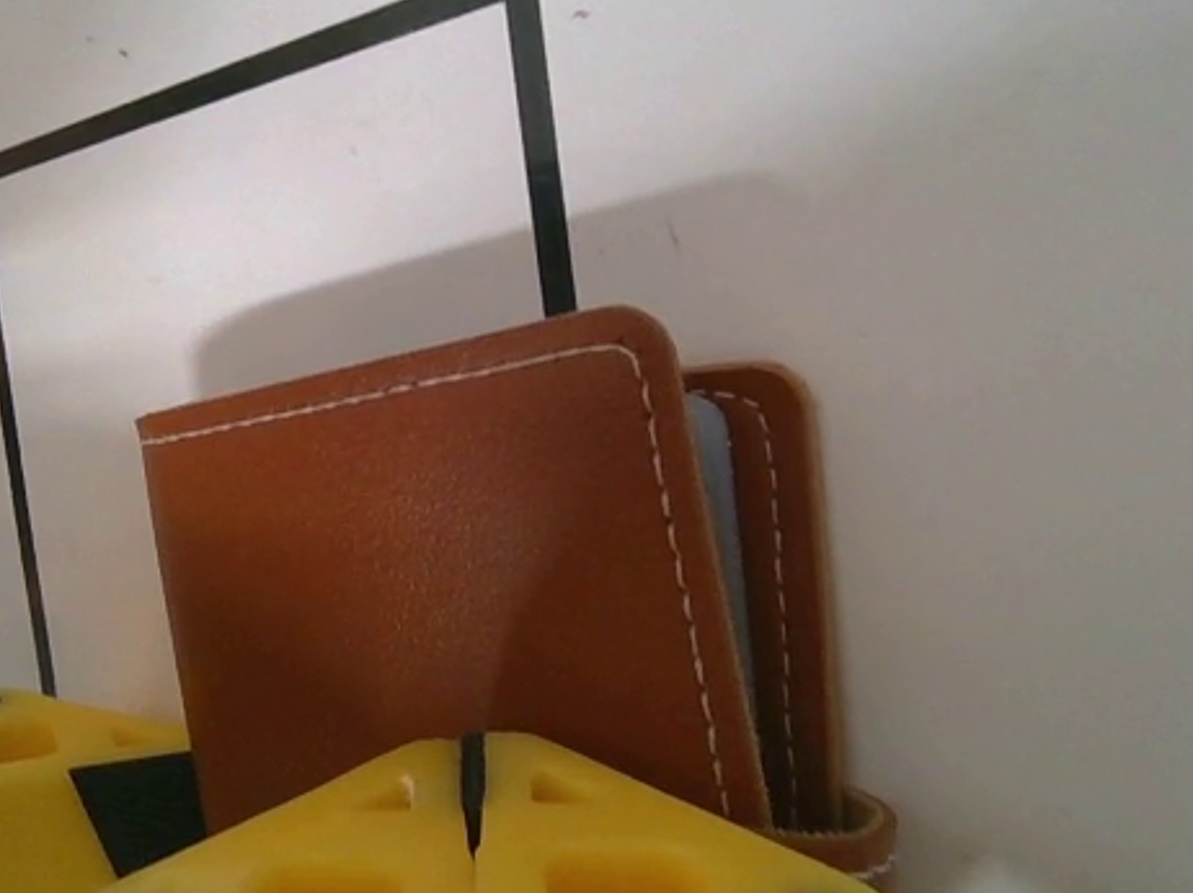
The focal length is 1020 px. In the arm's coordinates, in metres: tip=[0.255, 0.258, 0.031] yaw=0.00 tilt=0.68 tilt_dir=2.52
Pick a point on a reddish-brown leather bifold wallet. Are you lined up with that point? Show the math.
Reddish-brown leather bifold wallet: pixel (450, 540)
Going straight down, the gripper lands at: (589, 718)
Offset right in the picture ≈ -0.004 m
Offset up in the picture ≈ 0.023 m
Picture right, in the arm's axes = (cos(yaw), sin(yaw)) = (cos(0.00), sin(0.00)) = (1.000, 0.000)
Picture up, in the arm's axes = (-sin(yaw), cos(yaw)) = (0.000, 1.000)
Move = offset right * picture right + offset up * picture up = -0.004 * (1.000, 0.000) + 0.023 * (0.000, 1.000) = (-0.004, 0.023) m
Target = tip + move = (0.255, 0.258) + (-0.004, 0.023) = (0.251, 0.281) m
Distance to move = sqrt((-0.004)^2 + 0.023^2) = 0.023 m
Lined up (within 0.02 m)? 0.023 >= 0.02, so no
